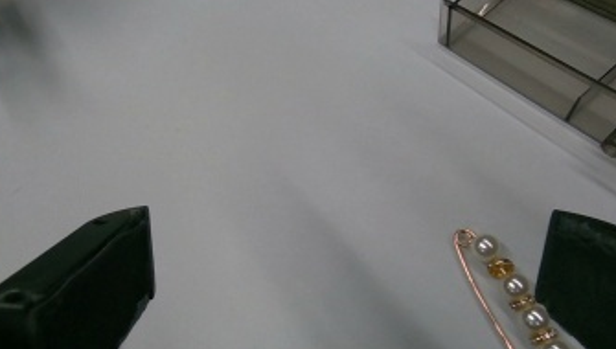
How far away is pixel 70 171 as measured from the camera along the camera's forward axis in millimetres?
240

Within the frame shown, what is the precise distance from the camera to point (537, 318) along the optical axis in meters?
0.150

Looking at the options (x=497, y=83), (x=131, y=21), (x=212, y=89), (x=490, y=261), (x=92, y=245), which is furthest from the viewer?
(x=131, y=21)

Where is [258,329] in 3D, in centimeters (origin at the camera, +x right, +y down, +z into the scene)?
(-2.2, 6.8, 17.2)

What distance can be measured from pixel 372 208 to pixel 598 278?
0.116 m

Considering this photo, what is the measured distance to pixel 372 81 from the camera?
0.223m

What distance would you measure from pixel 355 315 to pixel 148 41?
9.28 inches

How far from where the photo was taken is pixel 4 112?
280 mm

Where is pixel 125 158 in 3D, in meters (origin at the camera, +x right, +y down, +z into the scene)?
(-0.108, -0.009, 0.236)

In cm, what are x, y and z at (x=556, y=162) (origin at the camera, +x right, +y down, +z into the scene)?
(11.1, -0.5, 17.9)

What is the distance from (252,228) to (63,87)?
7.50 inches

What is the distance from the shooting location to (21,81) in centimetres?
29.4

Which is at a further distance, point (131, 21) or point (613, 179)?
point (131, 21)

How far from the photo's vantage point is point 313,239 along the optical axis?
18.6 cm

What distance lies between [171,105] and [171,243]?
9.2 centimetres

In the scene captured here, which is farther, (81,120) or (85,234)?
(81,120)

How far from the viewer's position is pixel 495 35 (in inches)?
7.37

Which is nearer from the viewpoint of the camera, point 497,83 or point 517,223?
point 517,223

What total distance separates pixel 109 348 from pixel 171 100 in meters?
0.210

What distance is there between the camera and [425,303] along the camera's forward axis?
162 millimetres

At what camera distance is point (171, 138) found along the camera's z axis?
0.236 metres

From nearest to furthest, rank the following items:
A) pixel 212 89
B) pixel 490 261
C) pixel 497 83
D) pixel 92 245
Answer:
pixel 92 245, pixel 490 261, pixel 497 83, pixel 212 89

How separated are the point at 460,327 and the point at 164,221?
0.492ft
